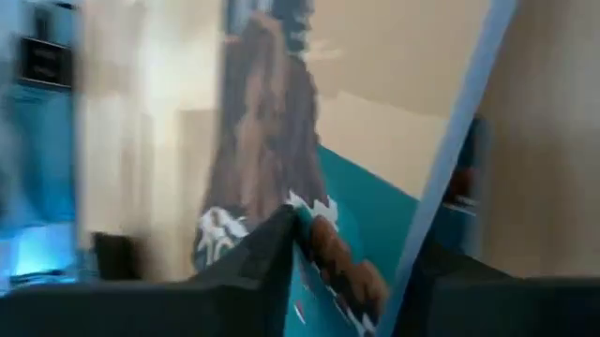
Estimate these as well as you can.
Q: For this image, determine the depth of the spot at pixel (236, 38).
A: 7.5 inches
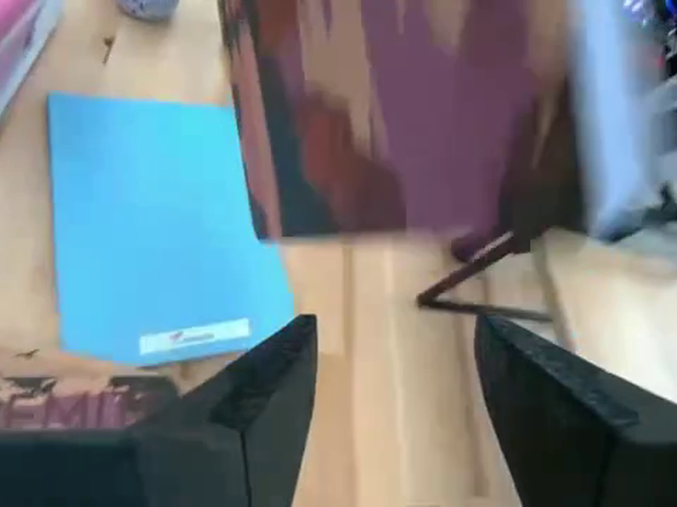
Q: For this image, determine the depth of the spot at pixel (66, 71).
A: 14.6 inches
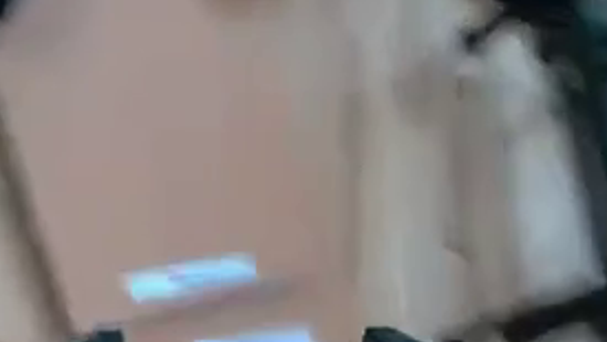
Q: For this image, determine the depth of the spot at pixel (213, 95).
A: 17.5 inches
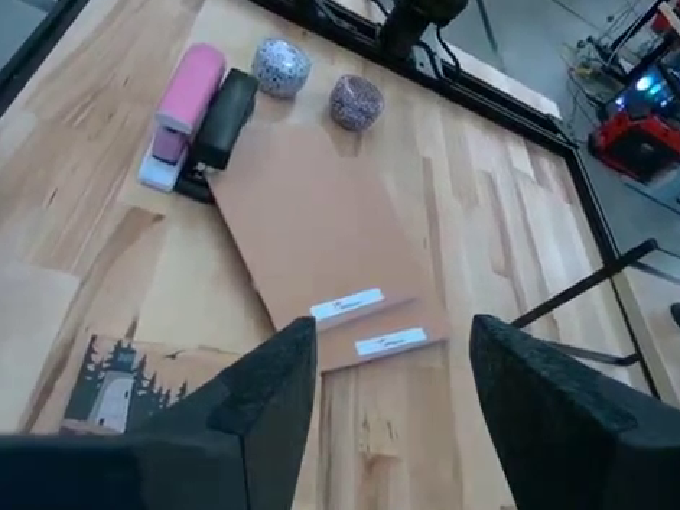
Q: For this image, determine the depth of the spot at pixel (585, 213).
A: 29.0 inches
